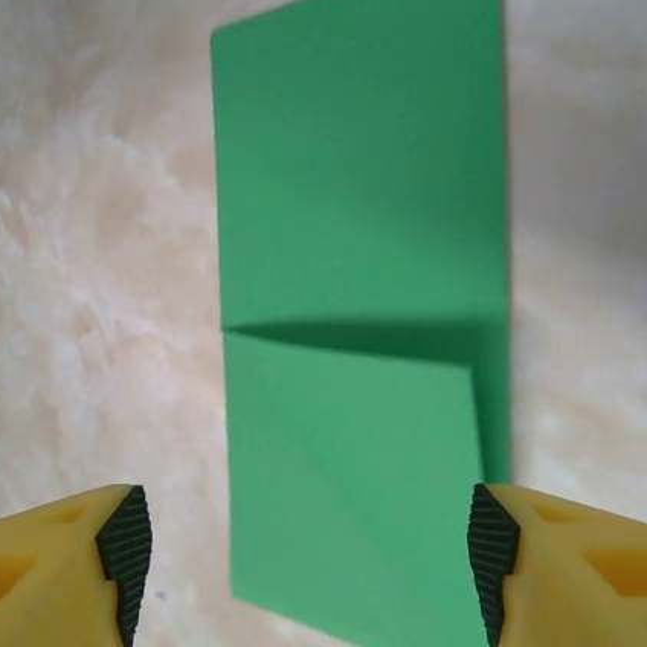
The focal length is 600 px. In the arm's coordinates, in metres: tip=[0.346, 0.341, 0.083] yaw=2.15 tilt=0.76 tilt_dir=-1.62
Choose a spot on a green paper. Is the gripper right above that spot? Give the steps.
Green paper: at (362, 93)
Where the gripper would land: (480, 420)
Error right in the picture: about -0.034 m
Error up in the picture: about 0.085 m
Picture right, in the arm's axes = (cos(yaw), sin(yaw)) = (cos(2.15), sin(2.15)) = (-0.547, 0.837)
Picture up, in the arm's axes = (-sin(yaw), cos(yaw)) = (-0.837, -0.547)
Move = error right * picture right + error up * picture up = -0.034 * (-0.547, 0.837) + 0.085 * (-0.837, -0.547) = (-0.053, -0.075) m
New position = tip + move = (0.346, 0.341) + (-0.053, -0.075) = (0.293, 0.266) m
Distance to move = sqrt((-0.053)^2 + (-0.075)^2) = 0.092 m
Lined up (within 0.02 m)? 0.092 >= 0.02, so no
